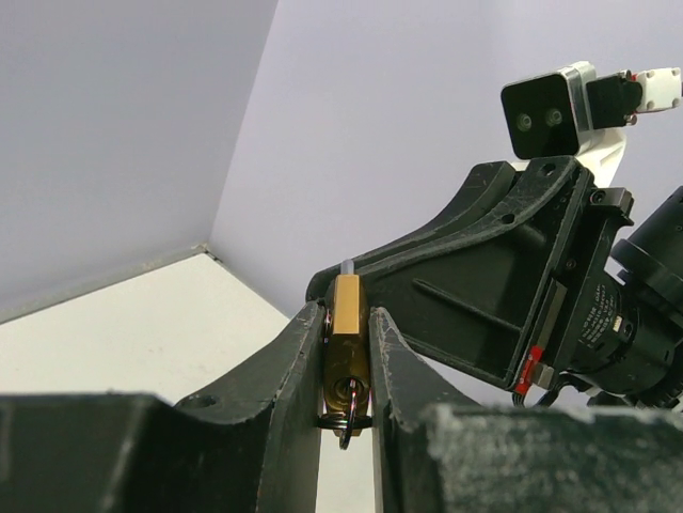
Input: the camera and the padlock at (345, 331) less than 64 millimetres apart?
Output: no
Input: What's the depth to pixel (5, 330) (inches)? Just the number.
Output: 28.2
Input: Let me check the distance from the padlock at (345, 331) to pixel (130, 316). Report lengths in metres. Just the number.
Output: 0.803
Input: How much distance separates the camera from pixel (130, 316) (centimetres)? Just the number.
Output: 82.7
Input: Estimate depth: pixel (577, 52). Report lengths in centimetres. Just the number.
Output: 65.3
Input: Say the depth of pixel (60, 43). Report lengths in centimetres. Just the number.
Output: 59.7
